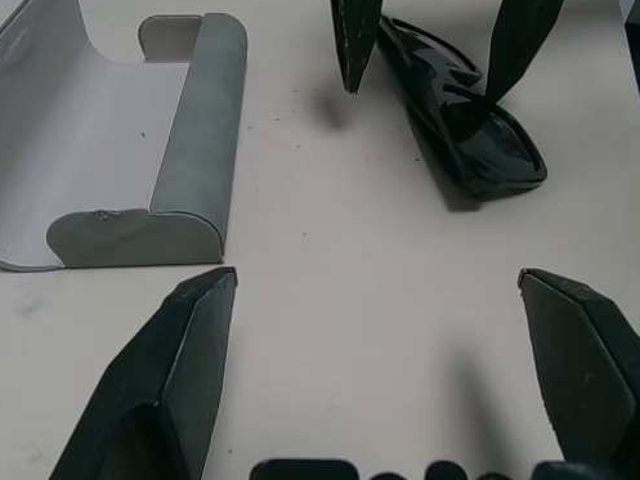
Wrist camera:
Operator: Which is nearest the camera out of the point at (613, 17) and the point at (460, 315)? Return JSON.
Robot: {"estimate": "point at (460, 315)"}
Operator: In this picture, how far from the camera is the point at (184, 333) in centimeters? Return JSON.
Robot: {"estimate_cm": 9.2}
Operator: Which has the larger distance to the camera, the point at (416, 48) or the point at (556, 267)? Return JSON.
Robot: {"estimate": "point at (416, 48)"}
